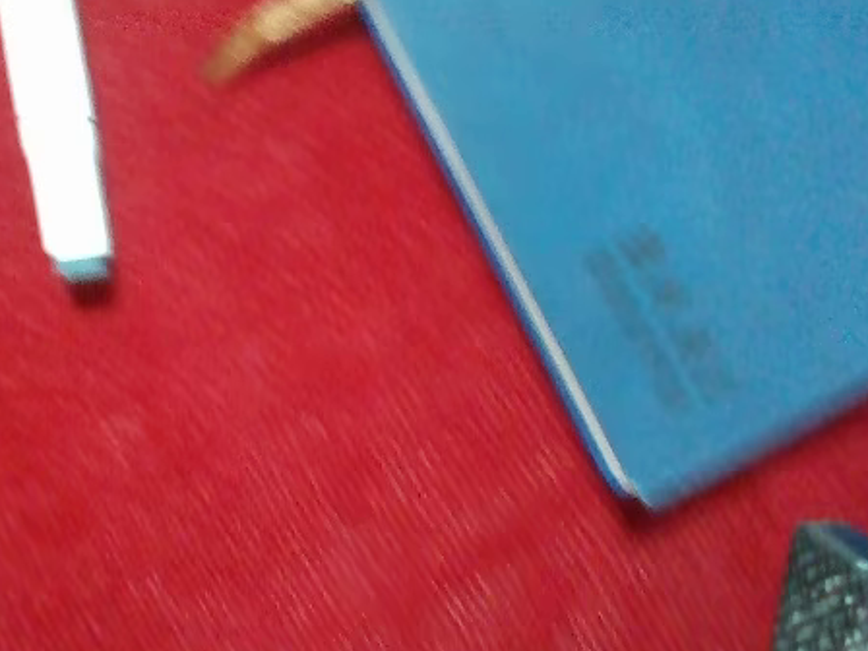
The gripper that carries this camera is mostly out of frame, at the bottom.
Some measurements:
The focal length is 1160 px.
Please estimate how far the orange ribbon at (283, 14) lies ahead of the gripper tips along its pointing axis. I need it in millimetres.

189

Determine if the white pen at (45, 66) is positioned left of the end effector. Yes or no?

Yes.

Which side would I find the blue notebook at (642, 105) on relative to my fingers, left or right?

right

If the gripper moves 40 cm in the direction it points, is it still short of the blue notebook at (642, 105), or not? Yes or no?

No.

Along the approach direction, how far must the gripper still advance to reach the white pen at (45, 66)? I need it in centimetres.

18.0

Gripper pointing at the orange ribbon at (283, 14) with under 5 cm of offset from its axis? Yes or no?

Yes.

